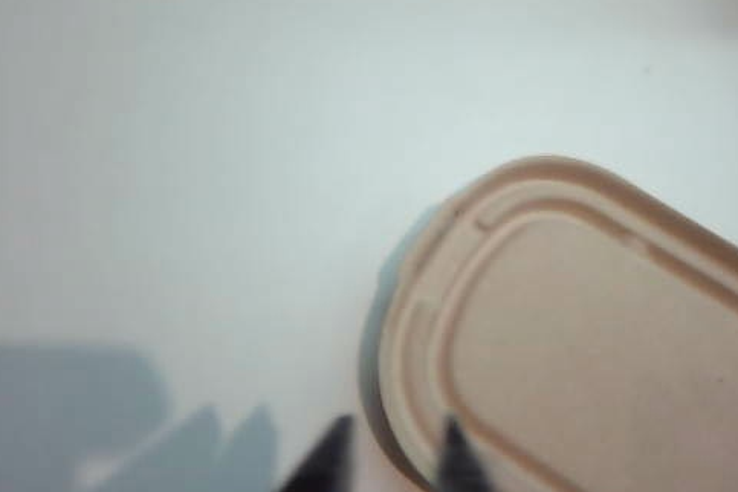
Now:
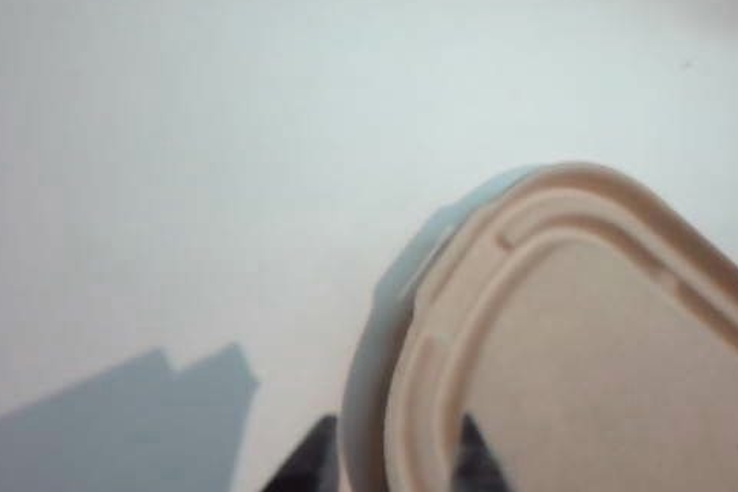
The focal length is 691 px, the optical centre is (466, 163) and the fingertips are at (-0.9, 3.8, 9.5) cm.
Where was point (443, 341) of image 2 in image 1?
[432, 305]
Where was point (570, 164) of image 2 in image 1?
[533, 158]
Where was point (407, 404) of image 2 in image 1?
[403, 353]
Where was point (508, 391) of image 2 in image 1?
[491, 339]
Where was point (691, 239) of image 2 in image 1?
[656, 209]
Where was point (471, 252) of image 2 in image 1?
[451, 235]
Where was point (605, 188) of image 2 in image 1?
[571, 176]
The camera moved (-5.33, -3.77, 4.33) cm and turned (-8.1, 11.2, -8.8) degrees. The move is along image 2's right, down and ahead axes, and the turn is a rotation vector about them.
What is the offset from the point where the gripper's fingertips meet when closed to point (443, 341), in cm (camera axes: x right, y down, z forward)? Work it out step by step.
Match in image 1: (432, 305)
Lens distortion: small
Corrected for the turn = (432, 305) rotated by (8.1, -11.2, 8.8) degrees = (281, 191)
Parallax in x = 281 - 443 = -162 px
Pixels from centre = 281 - 466 = -185 px
Depth = (focal length * move right - pixels from centre * move ahead) / parallax = (691 * (-5.33) - (-185) * 4.33) / (-162) = (-3683.03 - (-801.05)) / (-162) = -2881.98 / (-162) = 17.8 cm
Right of the camera = (x - centre x) * depth / focal length = (443 - 466) * 17.8 / 691 = -0.6 cm
Down from the camera = (y - centre y) * depth / focal length = (341 - 163) * 17.8 / 691 = 4.6 cm
Offset = (right, down, depth) - fingertips = (-0.6, 4.6, 17.8) - (-0.9, 3.8, 9.5) = (0.3, 0.8, 8.3) cm
Is that point where the fingertips would close? no
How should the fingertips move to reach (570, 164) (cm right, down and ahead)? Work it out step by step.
Match in image 1: (533, 158)
Lens distortion: small
Corrected for the turn = (533, 158) rotated by (8.1, -11.2, 8.8) degrees = (405, 60)
Parallax in x = 405 - 570 = -165 px
Pixels from centre = 405 - 466 = -61 px
Depth = (focal length * move right - pixels from centre * move ahead) / parallax = (691 * (-5.33) - (-61) * 4.33) / (-165) = (-3683.03 - (-264.13)) / (-165) = -3418.9 / (-165) = 20.7 cm
Right of the camera = (x - centre x) * depth / focal length = (570 - 466) * 20.7 / 691 = 3.1 cm
Down from the camera = (y - centre y) * depth / focal length = (164 - 163) * 20.7 / 691 = 0.0 cm
Offset = (right, down, depth) - fingertips = (3.1, 0.0, 20.7) - (-0.9, 3.8, 9.5) = (4.0, -3.8, 11.2) cm
Is that point where the fingertips would close? no
